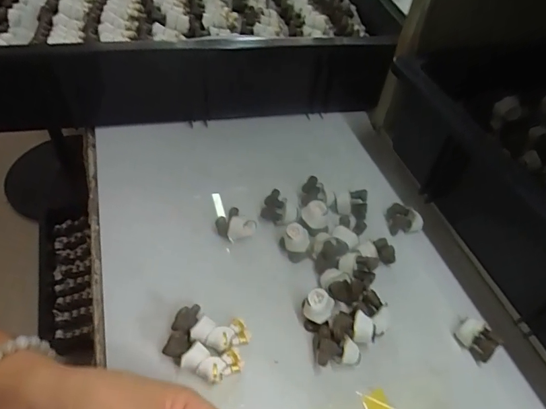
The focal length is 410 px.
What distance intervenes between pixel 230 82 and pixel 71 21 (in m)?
0.176

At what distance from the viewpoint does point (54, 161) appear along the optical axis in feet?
4.835

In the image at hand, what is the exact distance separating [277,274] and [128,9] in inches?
13.27

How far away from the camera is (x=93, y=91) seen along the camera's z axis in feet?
1.281

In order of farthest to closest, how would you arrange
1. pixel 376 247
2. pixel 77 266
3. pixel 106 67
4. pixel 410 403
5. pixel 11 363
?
pixel 77 266 > pixel 106 67 > pixel 376 247 > pixel 410 403 > pixel 11 363

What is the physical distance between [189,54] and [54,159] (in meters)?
1.311

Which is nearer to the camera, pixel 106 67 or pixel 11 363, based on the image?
pixel 11 363

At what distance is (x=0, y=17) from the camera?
0.435 metres

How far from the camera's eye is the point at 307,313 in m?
0.284

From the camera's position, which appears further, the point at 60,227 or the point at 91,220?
the point at 60,227

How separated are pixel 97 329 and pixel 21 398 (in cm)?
9.1

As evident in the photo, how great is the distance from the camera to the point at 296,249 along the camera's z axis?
0.319 meters

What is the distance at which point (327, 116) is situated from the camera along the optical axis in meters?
0.474

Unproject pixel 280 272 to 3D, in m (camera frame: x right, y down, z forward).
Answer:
(0.006, 0.055, 0.334)

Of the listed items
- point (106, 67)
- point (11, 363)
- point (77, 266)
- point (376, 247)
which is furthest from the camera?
point (77, 266)

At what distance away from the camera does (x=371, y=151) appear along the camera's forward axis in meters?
0.433

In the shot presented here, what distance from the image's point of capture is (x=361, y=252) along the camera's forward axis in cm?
32.4

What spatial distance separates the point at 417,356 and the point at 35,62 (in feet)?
1.273

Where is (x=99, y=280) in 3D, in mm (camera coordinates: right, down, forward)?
(-131, 58, 312)

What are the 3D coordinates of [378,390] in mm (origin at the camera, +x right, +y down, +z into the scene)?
(68, 121, 266)

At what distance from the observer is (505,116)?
1.227 feet

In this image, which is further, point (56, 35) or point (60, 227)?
point (60, 227)

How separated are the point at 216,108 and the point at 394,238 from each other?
0.748 ft
